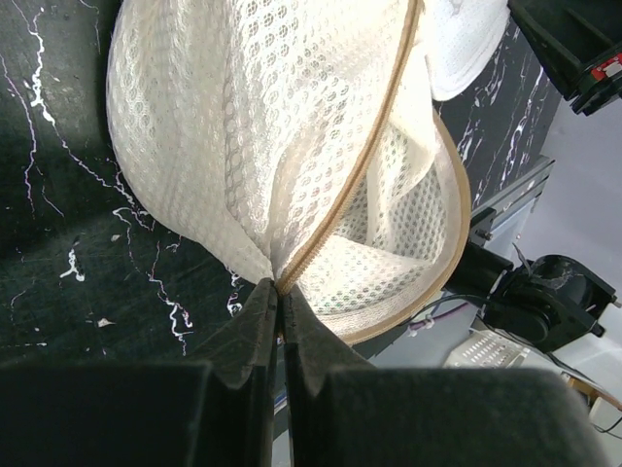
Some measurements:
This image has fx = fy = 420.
Please determine how far apart point (524,300) and point (332,140) are.
A. 571 millimeters
B. 352 millimeters
B. 352 millimeters
Is point (524,300) less than 700 millimeters away from where the picture was taken?
A. Yes
B. No
A. Yes
how far between point (293,113) and point (52,122)
A. 164 millimeters
B. 114 millimeters
C. 79 millimeters
D. 55 millimeters
C. 79 millimeters
How much greater is the camera distance to point (110,251) than to point (52,122)?
A. 37 millimeters
B. 25 millimeters
C. 56 millimeters
A. 37 millimeters
Point (293,113) and point (139,281): which is further from the camera?
A. point (293,113)
B. point (139,281)
B. point (139,281)
Find out if point (332,140) is farther than 70 millimeters from the camera
A. No
B. Yes
B. Yes
Under 60 millimeters from the camera, point (42,26)?
A. No
B. Yes
A. No
